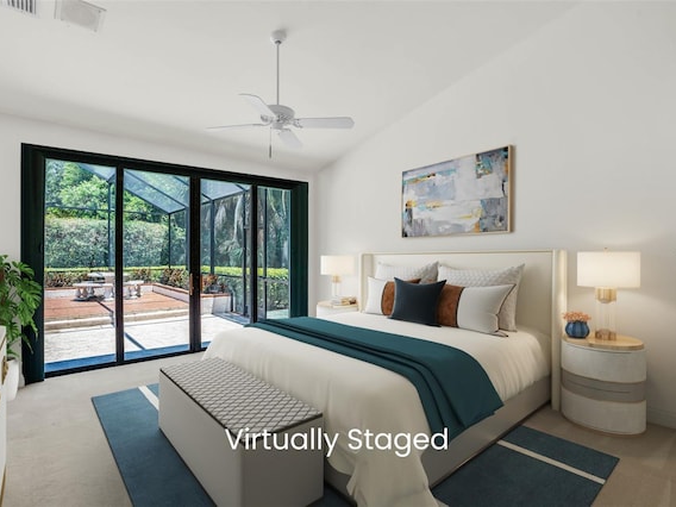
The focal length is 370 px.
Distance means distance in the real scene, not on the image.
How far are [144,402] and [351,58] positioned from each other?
10.9 feet

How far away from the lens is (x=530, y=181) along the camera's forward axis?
331 centimetres

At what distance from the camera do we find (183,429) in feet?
6.96

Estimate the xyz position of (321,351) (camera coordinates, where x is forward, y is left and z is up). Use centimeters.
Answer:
(231, 10, -61)

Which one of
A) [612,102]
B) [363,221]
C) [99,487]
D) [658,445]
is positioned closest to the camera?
[99,487]

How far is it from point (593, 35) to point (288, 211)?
3908 millimetres

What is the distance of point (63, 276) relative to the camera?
3.76 m

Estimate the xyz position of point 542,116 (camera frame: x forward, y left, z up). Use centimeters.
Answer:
(322, -176, 119)

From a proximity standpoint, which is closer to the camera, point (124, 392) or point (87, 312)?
point (124, 392)

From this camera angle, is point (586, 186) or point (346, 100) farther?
point (346, 100)

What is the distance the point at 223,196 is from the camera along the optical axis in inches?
190

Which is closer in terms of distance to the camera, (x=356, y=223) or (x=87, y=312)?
(x=87, y=312)

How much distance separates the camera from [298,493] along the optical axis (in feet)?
5.66

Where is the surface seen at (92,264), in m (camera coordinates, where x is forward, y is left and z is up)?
(3.91, 2.58, -0.12)

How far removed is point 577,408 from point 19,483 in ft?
11.2

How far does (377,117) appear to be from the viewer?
168 inches

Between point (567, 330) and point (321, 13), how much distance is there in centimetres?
294

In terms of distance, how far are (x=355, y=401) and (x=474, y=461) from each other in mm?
983

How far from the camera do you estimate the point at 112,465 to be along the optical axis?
213cm

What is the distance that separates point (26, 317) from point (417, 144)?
4040 millimetres

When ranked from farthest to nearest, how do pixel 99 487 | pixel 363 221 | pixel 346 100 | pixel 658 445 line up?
pixel 363 221, pixel 346 100, pixel 658 445, pixel 99 487

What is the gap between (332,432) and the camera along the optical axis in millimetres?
1792

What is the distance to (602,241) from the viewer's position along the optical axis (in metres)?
2.90
